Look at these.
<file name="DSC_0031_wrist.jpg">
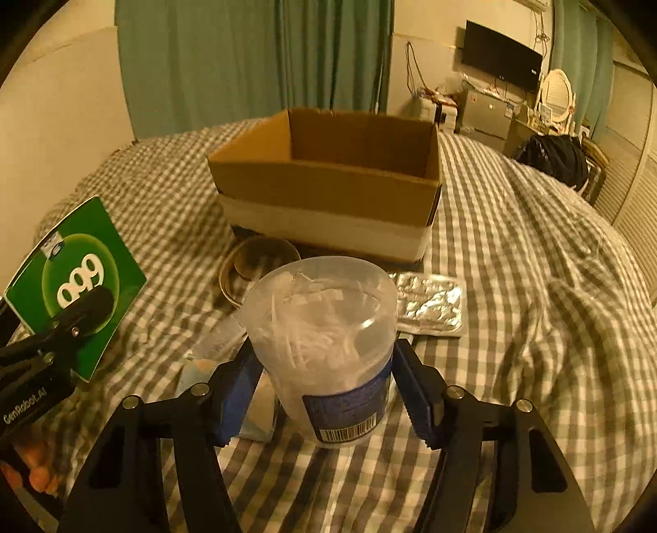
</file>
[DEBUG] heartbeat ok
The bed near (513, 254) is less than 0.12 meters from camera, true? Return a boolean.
false
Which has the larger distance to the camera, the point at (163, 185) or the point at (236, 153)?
the point at (163, 185)
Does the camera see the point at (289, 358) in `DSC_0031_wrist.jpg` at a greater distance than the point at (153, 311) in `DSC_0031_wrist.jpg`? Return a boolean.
false
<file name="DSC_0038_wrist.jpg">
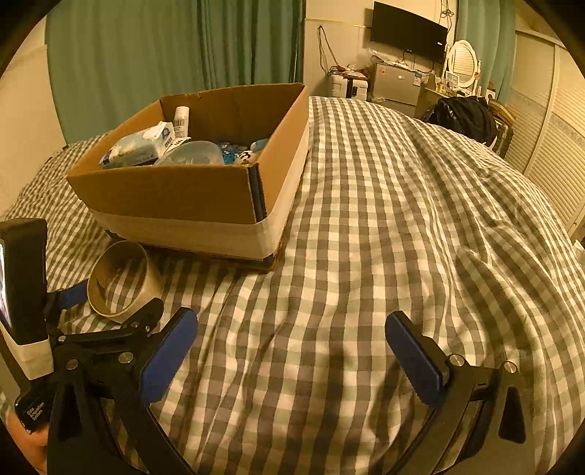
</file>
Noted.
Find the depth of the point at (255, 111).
~0.243 meters
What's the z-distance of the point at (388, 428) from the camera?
~0.091 meters
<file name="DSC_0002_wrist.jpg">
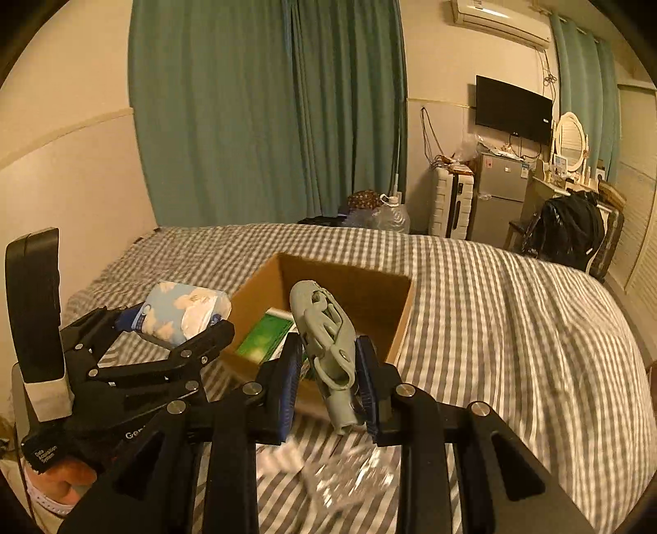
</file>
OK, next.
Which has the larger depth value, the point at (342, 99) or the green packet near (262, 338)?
the point at (342, 99)
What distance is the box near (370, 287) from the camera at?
~0.358 meters
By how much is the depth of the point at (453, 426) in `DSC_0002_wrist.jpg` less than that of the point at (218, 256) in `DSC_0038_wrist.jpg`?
0.122 meters
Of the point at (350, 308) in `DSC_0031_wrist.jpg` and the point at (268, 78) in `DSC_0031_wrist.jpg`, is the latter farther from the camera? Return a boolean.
true
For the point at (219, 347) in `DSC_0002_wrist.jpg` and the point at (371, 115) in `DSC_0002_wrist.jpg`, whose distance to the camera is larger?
the point at (371, 115) in `DSC_0002_wrist.jpg`
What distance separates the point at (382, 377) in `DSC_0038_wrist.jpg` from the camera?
~0.116 meters
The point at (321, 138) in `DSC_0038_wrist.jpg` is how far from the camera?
~0.307 meters
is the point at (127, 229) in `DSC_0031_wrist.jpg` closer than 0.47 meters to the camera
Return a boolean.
true
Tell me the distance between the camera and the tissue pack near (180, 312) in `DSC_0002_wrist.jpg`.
~0.156 meters
